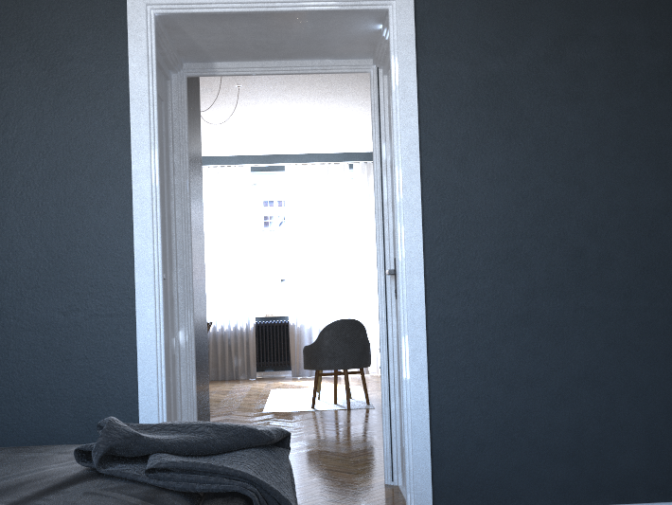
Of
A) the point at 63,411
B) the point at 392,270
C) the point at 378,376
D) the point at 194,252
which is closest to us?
the point at 63,411

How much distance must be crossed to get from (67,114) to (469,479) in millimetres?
2227

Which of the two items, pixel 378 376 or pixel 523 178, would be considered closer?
pixel 523 178

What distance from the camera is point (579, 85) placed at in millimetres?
3544

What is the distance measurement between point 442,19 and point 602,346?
1517mm

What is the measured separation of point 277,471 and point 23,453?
625mm

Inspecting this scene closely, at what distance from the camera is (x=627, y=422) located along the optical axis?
3465 millimetres

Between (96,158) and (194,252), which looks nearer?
(96,158)

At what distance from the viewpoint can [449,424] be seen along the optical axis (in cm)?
344

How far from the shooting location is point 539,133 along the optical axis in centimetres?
352

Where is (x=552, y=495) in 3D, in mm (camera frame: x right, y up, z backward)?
(896, -1004, -3435)

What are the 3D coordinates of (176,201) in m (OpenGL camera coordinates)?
(-0.82, 0.26, -4.36)

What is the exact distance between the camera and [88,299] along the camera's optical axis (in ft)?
11.2

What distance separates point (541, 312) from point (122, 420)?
1778 mm

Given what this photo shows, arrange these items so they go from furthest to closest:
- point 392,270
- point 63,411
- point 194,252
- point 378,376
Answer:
1. point 378,376
2. point 194,252
3. point 392,270
4. point 63,411

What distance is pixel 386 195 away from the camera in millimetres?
4400

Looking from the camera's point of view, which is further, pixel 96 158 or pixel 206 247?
pixel 206 247

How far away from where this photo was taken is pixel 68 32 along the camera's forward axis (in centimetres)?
348

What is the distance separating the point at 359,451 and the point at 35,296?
2600 millimetres

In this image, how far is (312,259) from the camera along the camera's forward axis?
1092cm

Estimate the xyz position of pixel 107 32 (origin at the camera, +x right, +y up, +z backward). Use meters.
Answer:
(-0.94, 0.90, -3.48)

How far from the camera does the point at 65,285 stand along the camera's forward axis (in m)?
3.41

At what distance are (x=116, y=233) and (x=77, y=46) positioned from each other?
781mm
